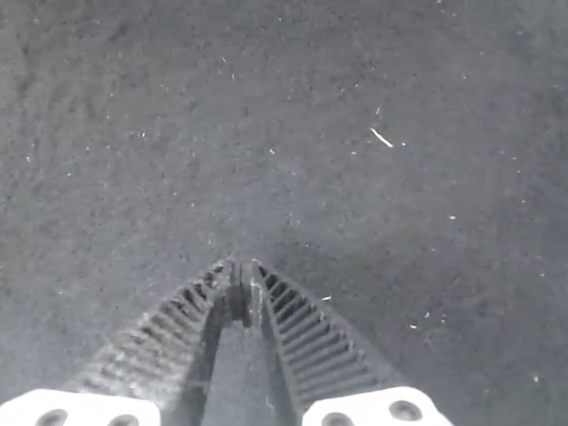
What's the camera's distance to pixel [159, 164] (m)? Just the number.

0.141

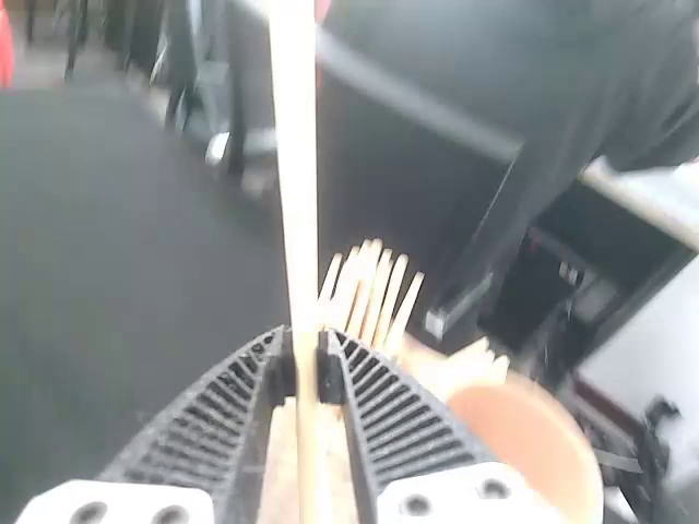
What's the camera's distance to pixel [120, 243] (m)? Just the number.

0.433

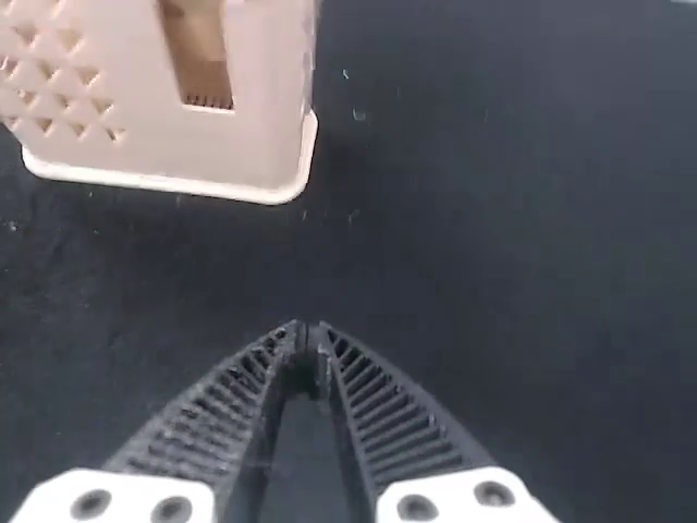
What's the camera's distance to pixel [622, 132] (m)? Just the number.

0.269

